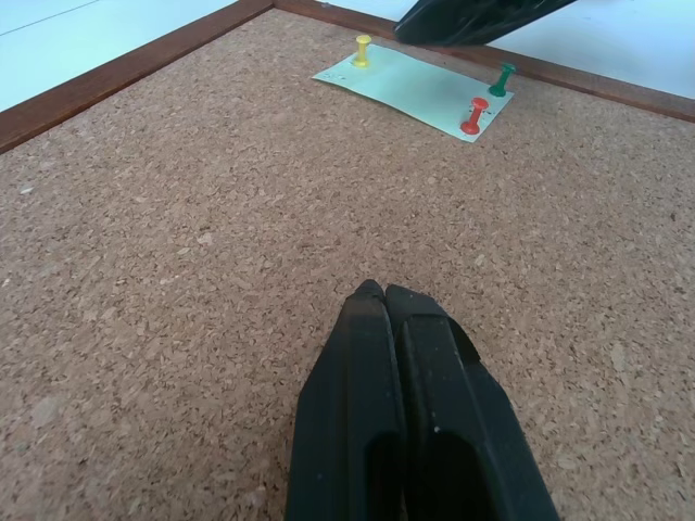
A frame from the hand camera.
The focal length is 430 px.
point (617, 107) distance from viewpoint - 187 mm
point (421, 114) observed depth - 169 mm
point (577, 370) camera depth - 100 mm
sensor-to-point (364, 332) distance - 76 mm
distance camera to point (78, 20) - 248 mm
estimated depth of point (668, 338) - 108 mm
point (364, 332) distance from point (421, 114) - 120 mm
